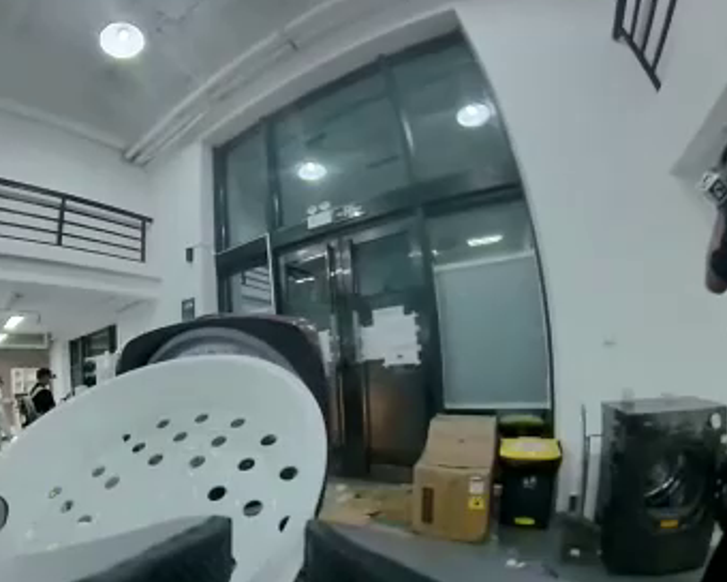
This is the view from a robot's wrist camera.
the spot at x=208, y=133 depth (from camera) ... 4.03 m
farthest of the spot at x=398, y=317 and the spot at x=537, y=375 ... the spot at x=398, y=317
the spot at x=400, y=384 z-depth ... 2.88 m
the spot at x=229, y=292 z distance from camera ... 3.93 m
